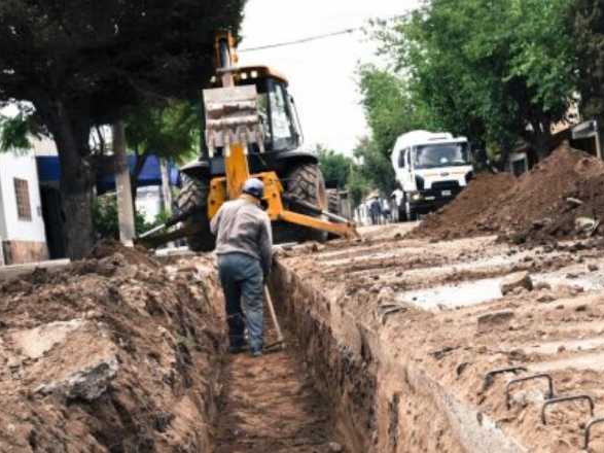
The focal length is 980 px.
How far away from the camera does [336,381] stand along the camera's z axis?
23.6 feet

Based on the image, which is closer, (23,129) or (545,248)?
(545,248)

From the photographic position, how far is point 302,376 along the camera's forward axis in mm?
9095

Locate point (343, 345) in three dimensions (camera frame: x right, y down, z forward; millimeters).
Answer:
(288, 829, 6858)

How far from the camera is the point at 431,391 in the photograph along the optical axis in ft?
13.4

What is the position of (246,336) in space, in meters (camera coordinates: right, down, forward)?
(-0.59, 1.16, 10.51)

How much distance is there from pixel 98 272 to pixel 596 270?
4.49 meters

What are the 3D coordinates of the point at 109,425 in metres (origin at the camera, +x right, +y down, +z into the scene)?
(-0.87, 0.90, 4.49)

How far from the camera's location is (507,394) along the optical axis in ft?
10.6

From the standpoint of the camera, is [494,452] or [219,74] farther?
[219,74]

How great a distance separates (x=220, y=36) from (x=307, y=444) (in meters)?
8.89

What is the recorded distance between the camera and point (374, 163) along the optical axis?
244 ft

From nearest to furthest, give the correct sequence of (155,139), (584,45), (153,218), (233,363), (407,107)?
(233,363), (584,45), (155,139), (153,218), (407,107)

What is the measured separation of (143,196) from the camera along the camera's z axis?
52.6m

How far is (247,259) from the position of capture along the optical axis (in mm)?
9431

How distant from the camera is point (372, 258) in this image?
11.3 metres

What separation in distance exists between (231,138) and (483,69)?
62.4 feet

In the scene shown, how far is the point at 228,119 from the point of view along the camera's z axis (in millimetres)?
12979

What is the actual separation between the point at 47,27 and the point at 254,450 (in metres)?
10.6

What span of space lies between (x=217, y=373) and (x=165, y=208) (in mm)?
30053

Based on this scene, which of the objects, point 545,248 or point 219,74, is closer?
point 545,248

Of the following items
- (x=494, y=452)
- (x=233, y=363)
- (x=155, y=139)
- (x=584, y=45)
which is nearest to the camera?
(x=494, y=452)

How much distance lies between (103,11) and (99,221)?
1667 cm
